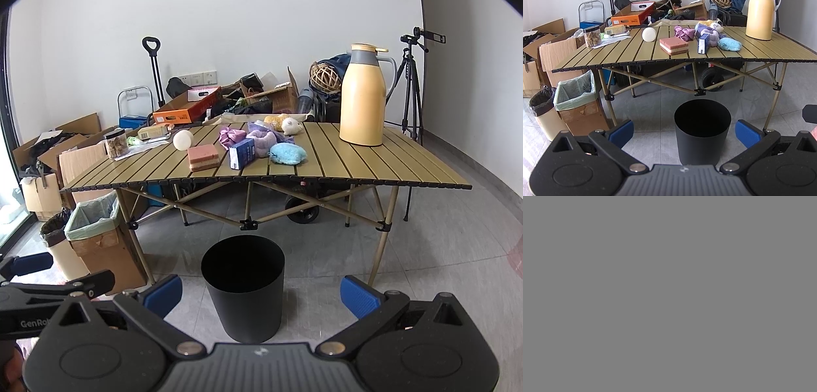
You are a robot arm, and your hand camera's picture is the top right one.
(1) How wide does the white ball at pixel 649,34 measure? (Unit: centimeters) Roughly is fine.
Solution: 6 centimetres
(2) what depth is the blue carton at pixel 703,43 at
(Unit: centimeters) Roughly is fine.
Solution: 52 centimetres
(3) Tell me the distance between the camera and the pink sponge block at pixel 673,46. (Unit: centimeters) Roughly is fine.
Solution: 52 centimetres
